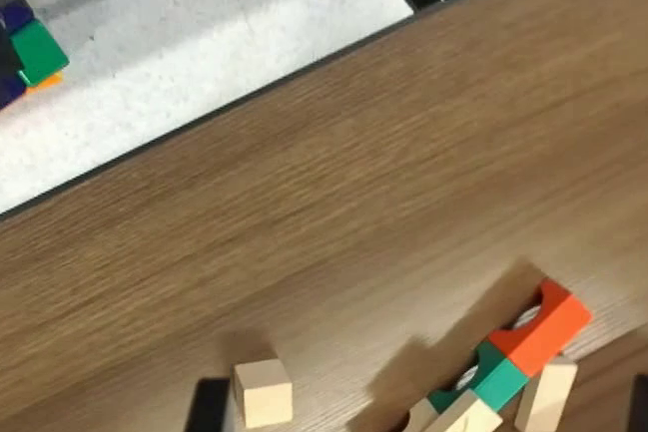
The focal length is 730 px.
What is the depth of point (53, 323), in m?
0.423
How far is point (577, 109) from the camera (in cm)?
45.8
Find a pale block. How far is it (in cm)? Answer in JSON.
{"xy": [466, 421], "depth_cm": 50.3}
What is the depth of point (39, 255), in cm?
40.4
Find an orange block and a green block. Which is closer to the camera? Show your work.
Orange block: at (529, 344), depth ~ 50.4 cm
Green block: at (45, 60), depth ~ 98.5 cm
Comparison: 50.4 < 98.5
Answer: orange block
